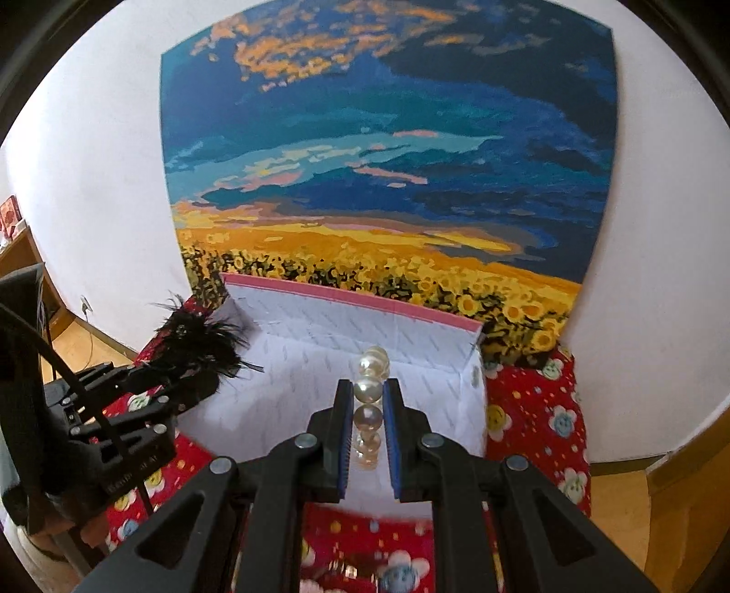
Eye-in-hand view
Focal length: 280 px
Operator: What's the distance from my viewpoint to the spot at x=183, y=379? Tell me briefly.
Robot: Approximately 0.147m.
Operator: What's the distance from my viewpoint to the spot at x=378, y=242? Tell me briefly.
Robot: Approximately 0.252m.
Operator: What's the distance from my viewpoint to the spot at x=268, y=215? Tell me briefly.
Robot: Approximately 0.264m.
